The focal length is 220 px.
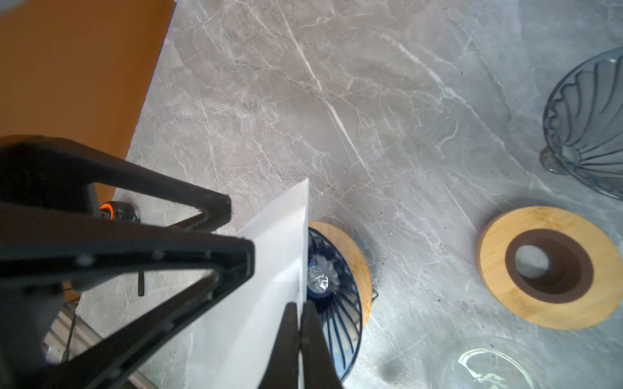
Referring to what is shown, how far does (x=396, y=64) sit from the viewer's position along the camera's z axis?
297 mm

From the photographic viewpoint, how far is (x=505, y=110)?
247mm

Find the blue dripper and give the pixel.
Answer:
[336, 303]

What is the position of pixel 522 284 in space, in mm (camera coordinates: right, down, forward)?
(200, 82, 200)

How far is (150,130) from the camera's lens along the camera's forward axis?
447 millimetres

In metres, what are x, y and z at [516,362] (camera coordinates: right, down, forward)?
(0.206, 0.159, 0.212)

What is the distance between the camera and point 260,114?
1.183ft

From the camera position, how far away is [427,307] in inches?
9.57

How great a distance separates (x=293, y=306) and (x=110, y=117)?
56.0cm

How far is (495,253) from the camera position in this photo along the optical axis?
0.209 meters

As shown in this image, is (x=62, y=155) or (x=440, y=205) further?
(x=440, y=205)

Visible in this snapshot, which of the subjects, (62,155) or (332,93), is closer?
(62,155)

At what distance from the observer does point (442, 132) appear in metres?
0.265

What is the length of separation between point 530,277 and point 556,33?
25.1 cm

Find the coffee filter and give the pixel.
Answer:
[266,279]

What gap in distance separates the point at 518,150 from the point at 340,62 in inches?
9.54

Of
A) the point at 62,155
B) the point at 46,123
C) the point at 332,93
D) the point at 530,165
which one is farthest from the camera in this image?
the point at 46,123

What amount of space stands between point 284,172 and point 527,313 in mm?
295

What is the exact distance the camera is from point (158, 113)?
446 mm
